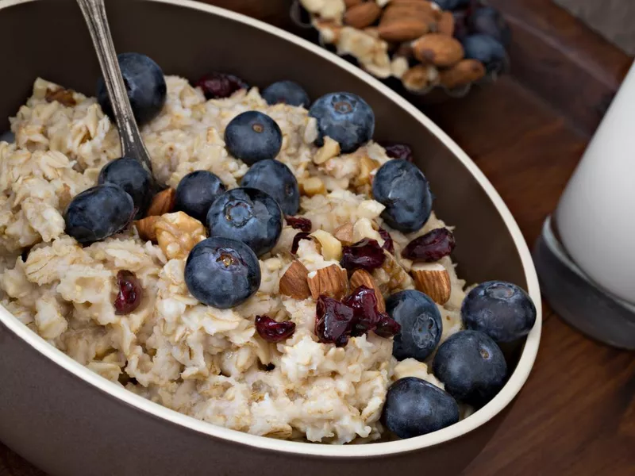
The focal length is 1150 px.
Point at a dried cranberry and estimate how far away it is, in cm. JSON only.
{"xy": [221, 85], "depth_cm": 31.4}
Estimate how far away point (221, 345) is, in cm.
25.1
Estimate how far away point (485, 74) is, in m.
0.38
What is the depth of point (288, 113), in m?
0.31
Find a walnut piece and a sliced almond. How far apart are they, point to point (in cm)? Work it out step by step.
Walnut piece: at (178, 234), depth ≈ 26.2 cm
Sliced almond: at (432, 281), depth ≈ 28.0 cm
Gap in the image plane ≈ 6.1 cm
Depth gap = 28.0 - 26.2 = 1.8 cm
Distance = √(gap in the image plane² + depth gap²) = √(6.1² + 1.8²) = 6.4 cm
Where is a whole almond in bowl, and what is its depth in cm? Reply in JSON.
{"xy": [437, 50], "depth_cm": 36.6}
